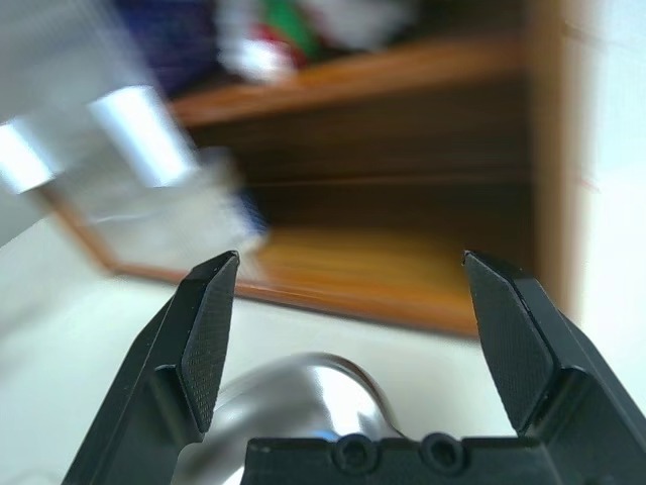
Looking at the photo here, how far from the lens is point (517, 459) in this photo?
2.38 inches

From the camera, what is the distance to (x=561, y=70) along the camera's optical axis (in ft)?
0.441

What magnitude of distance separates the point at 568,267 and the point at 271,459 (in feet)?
0.588

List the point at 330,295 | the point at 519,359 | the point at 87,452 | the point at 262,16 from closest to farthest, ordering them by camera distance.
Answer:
the point at 87,452 < the point at 519,359 < the point at 262,16 < the point at 330,295

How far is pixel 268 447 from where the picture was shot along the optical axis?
2.48 inches

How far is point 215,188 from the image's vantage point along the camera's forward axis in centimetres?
29.2

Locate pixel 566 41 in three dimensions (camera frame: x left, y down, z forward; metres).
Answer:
(-0.082, -0.066, 0.130)

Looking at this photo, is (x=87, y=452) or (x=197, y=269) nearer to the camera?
(x=87, y=452)

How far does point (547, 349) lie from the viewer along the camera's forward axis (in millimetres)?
71

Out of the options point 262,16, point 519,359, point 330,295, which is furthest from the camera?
point 330,295

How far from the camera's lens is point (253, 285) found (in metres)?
0.324

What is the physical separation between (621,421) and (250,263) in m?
0.296

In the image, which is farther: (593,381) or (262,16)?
(262,16)

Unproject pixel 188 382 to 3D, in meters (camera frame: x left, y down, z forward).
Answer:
(0.023, 0.025, 0.071)

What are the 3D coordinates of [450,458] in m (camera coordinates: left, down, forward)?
(-0.021, 0.035, 0.064)

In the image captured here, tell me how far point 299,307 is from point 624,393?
0.266m

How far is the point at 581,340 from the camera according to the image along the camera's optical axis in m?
0.071

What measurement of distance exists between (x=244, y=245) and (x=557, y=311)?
0.273 meters

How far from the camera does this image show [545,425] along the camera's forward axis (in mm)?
73

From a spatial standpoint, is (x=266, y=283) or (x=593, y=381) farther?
(x=266, y=283)

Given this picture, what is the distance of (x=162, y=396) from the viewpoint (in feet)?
0.226

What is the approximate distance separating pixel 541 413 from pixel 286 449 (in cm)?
4.8

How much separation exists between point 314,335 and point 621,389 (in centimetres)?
23.8
